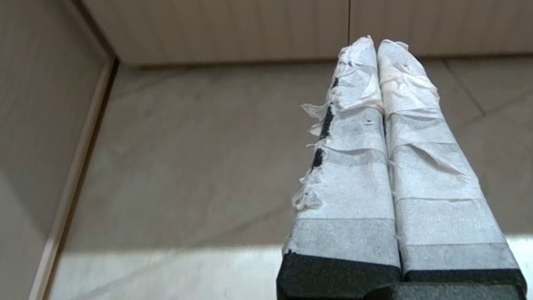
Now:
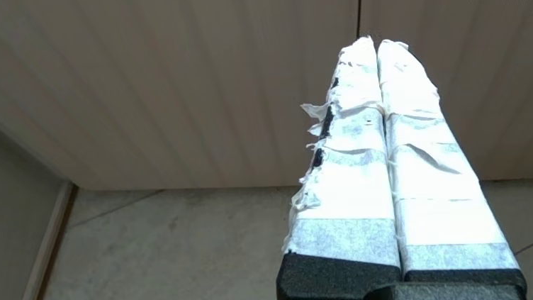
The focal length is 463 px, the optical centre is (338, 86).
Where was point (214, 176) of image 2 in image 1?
[234, 46]
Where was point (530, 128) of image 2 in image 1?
out of view
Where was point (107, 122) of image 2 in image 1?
out of view
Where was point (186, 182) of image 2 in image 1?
[211, 54]
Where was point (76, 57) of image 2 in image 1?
out of view
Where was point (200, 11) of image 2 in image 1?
out of view
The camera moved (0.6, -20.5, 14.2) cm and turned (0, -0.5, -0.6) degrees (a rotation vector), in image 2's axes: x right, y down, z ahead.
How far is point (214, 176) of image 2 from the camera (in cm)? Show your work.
In image 1: (234, 46)
Lens distortion: small
Without the rotation = (234, 46) rotated by (0, 0.5, 0.6) degrees = (239, 45)
Disparity in y = 45 - 176 = -131 px
Pixels from centre = 45 - 86 = -41 px
Depth = (focal length × move down - pixels from centre × move ahead) / disparity = (463 × (-20.5) - (-41) × 14.2) / (-131) = (-9491.5 - (-582.2)) / (-131) = -8909.3 / (-131) = 68.0 cm
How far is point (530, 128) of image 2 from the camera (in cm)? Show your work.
In image 1: out of view, so can't triangulate
Estimated depth ≈ 58.9 cm
